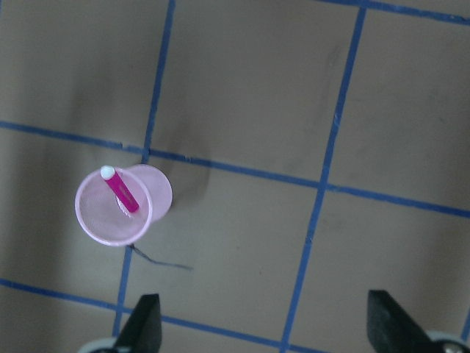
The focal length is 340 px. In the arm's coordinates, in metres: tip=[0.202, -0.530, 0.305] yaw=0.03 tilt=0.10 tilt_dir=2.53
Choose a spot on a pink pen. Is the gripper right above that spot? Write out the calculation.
Pink pen: at (110, 176)
Where the gripper would land: (264, 207)
Offset right in the image: about -0.161 m
Offset up in the image: about 0.052 m
Image right, in the arm's axes = (cos(yaw), sin(yaw)) = (cos(0.03), sin(0.03)) = (1.000, 0.030)
Image up, in the arm's axes = (-sin(yaw), cos(yaw)) = (-0.030, 1.000)
Move = offset right * image right + offset up * image up = -0.161 * (1.000, 0.030) + 0.052 * (-0.030, 1.000) = (-0.163, 0.047) m
Target = tip + move = (0.202, -0.530) + (-0.163, 0.047) = (0.039, -0.483) m
Length of the move = sqrt((-0.163)^2 + 0.047^2) = 0.170 m
Lined up (within 0.02 m)? 0.170 >= 0.02, so no
